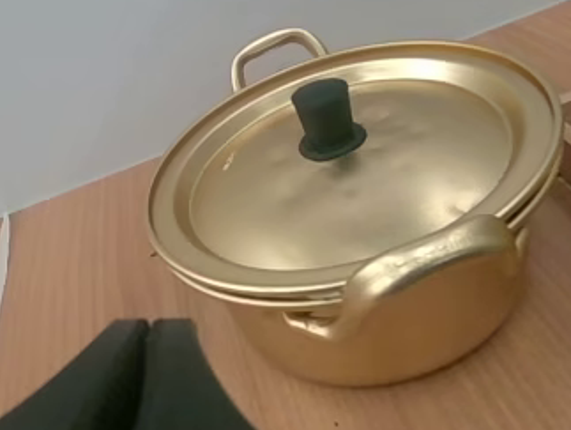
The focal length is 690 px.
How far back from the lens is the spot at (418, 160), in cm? Around 26.1 centimeters.
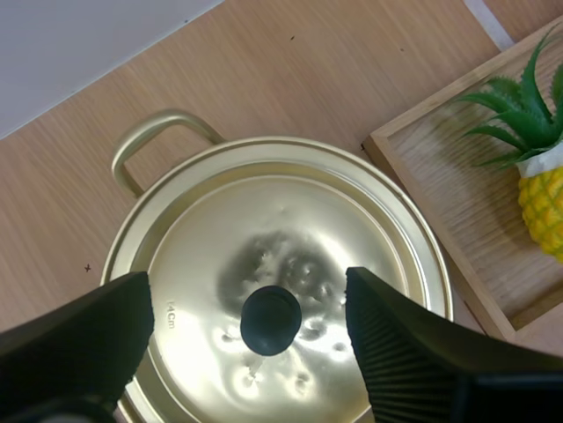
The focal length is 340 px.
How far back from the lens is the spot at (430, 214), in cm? Around 21.6 centimeters.
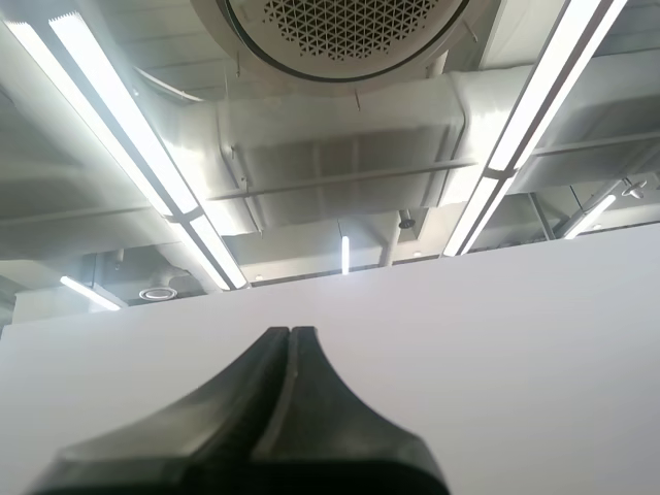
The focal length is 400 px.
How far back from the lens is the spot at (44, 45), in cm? Around 132.2 centimeters.
